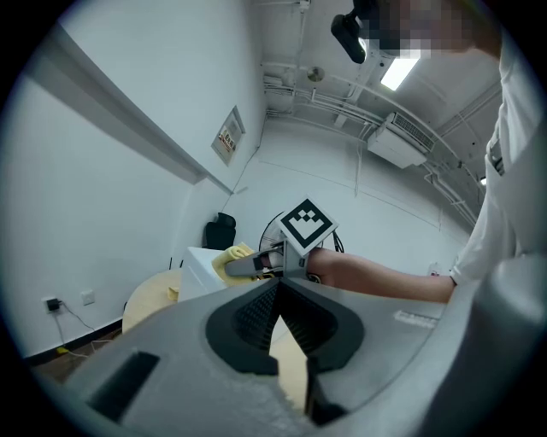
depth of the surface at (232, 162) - 1.51 metres
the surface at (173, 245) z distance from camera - 1.07 metres
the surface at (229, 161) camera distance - 1.47 metres
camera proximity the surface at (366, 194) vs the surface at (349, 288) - the surface at (349, 288)
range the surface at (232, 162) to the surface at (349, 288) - 1.70 metres
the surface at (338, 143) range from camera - 1.98 metres
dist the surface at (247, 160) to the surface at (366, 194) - 2.02 metres
